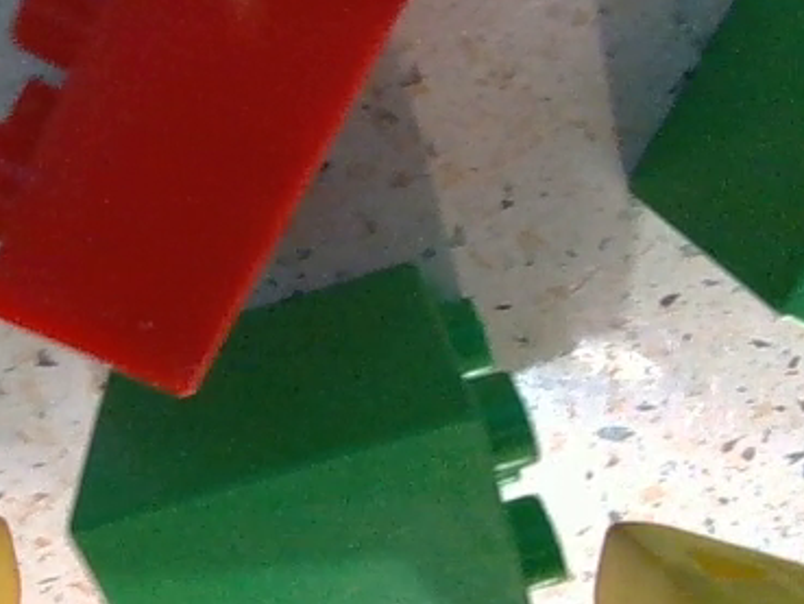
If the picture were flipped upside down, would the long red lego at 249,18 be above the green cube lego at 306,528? no
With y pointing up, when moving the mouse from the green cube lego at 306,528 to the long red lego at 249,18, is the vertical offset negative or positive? positive
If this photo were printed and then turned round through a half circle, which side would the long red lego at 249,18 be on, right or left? right
